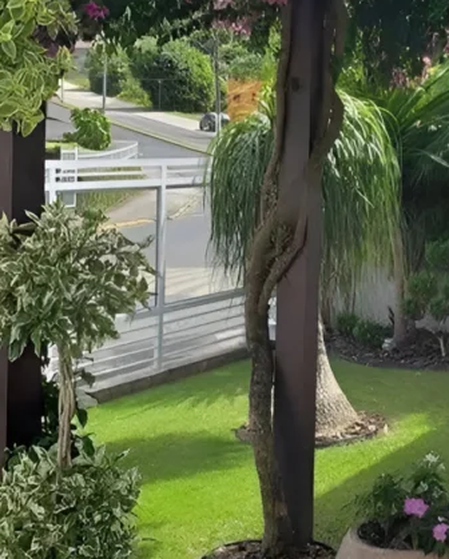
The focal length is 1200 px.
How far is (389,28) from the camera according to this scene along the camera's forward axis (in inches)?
188

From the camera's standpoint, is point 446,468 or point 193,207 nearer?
point 446,468

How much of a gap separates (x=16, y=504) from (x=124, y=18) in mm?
2269

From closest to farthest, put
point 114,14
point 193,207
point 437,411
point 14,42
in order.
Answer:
point 14,42
point 114,14
point 437,411
point 193,207

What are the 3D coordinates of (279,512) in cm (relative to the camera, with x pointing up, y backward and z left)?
(-91, -481, -22)

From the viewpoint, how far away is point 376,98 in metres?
9.60

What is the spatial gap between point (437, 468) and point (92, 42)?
77.5 inches

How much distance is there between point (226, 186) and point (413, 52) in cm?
331

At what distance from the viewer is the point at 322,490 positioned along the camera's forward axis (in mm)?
6209

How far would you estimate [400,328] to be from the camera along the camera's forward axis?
33.6 ft

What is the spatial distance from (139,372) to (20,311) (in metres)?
6.28

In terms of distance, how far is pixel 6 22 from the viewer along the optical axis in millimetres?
2626

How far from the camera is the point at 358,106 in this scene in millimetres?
8173

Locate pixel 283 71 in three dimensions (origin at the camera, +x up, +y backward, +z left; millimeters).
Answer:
(805, -4581, -227)

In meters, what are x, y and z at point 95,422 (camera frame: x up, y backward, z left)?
(-0.89, -7.76, 0.80)

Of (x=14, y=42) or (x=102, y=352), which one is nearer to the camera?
(x=14, y=42)

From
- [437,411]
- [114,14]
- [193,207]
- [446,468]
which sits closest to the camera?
[114,14]

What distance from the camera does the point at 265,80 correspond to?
8.20 m

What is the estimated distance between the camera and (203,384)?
8.95 m

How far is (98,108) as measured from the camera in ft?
10.2

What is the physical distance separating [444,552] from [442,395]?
5.04m

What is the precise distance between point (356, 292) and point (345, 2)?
18.1ft

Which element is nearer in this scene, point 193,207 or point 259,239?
point 259,239
